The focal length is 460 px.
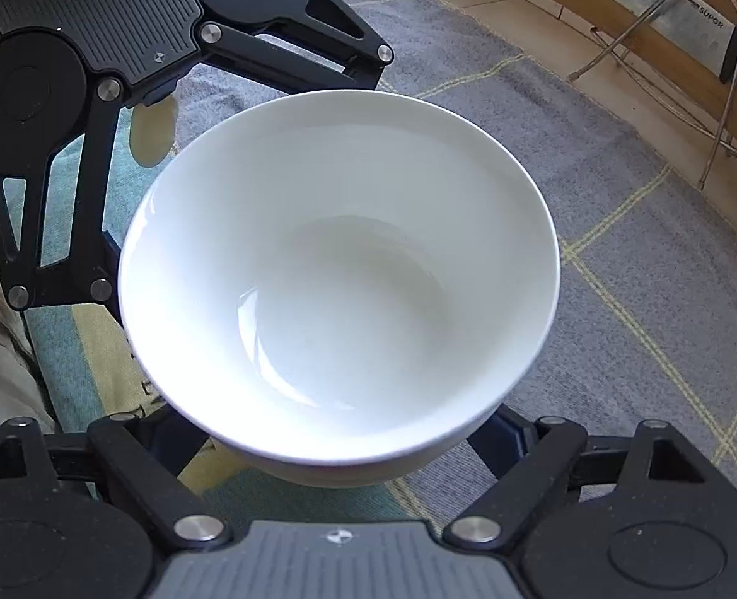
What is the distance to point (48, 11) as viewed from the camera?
3.66 inches

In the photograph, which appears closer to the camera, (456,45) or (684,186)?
(684,186)

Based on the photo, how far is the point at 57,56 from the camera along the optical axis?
0.327 feet

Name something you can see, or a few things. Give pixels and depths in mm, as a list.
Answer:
- knife [702,22]: 233 mm
- top bowl [343,255]: 142 mm

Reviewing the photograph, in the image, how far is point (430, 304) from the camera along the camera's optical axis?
5.24 inches

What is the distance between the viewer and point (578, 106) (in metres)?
0.317

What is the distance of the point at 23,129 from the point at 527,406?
0.218m

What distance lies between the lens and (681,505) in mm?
54

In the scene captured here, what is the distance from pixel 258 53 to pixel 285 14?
18 millimetres

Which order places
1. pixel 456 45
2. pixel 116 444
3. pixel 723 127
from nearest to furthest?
pixel 116 444, pixel 723 127, pixel 456 45

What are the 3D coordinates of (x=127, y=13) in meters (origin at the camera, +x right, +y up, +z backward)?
(-0.072, 0.087, -0.109)

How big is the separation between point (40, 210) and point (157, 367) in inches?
2.68

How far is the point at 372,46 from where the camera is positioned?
0.157 meters

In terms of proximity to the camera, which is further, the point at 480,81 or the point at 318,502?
the point at 480,81

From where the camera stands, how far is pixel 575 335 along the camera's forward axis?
21.9 cm

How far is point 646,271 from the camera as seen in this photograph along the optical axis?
0.799ft

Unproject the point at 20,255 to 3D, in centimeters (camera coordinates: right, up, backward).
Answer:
(-10.0, 1.2, -10.8)

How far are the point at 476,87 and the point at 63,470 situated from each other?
0.337m
